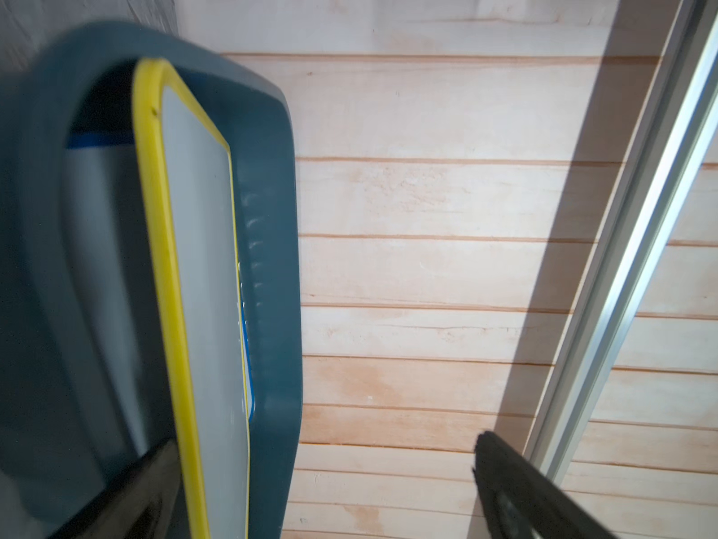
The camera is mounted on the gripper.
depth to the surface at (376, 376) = 361 millimeters
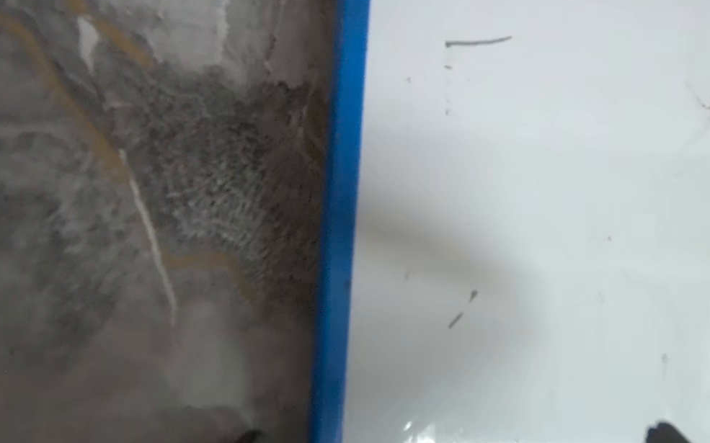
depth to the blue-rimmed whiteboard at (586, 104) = 127 millimeters
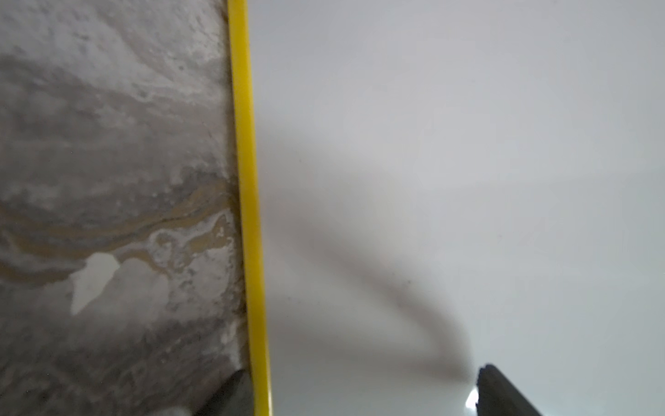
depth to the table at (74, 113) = 76 millimeters
